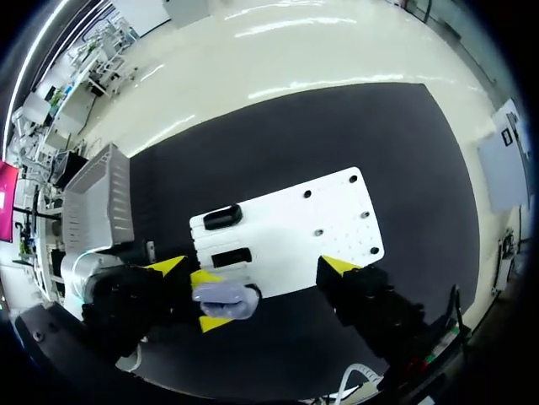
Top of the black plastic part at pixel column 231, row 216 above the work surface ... 1.4 inches
